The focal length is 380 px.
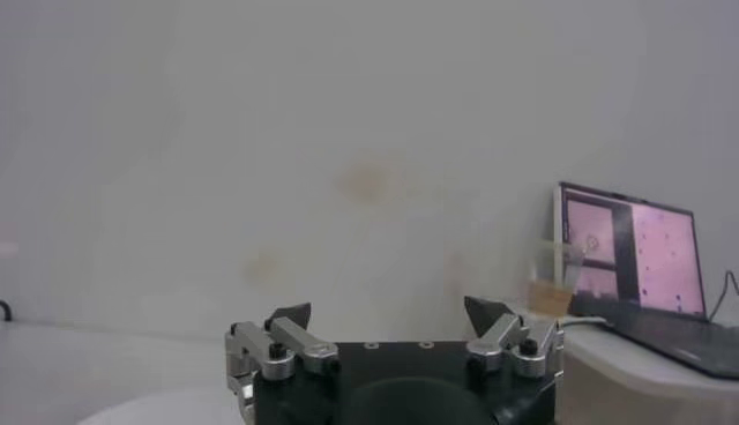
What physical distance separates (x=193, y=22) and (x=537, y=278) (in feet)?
2.326

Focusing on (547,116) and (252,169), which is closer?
(252,169)

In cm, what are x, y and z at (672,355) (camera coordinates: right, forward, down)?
(38.3, 48.7, 17.7)

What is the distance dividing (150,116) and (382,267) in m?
0.464

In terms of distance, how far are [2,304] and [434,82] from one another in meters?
0.790

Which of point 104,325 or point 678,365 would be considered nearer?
point 678,365

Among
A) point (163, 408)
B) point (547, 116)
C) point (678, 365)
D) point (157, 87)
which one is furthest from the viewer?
point (547, 116)

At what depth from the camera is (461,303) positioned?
743 millimetres

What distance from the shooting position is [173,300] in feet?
2.105

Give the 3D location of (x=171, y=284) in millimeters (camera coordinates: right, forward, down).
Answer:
(-339, 639, 113)

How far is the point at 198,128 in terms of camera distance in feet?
2.061

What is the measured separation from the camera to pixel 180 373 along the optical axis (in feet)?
1.762

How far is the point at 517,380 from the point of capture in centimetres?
14.8

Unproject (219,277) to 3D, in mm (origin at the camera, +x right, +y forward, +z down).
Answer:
(-263, 654, 104)

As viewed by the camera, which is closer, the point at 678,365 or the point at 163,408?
the point at 163,408

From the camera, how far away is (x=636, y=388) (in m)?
0.402

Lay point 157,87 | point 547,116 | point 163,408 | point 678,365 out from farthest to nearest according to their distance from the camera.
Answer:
point 547,116 > point 157,87 > point 678,365 > point 163,408

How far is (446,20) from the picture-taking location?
0.696m

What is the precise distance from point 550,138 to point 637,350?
1.363 feet

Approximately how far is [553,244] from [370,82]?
0.418 meters

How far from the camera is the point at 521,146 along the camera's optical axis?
0.740 metres

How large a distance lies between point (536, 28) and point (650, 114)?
31.3 centimetres

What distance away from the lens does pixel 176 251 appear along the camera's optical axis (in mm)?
636
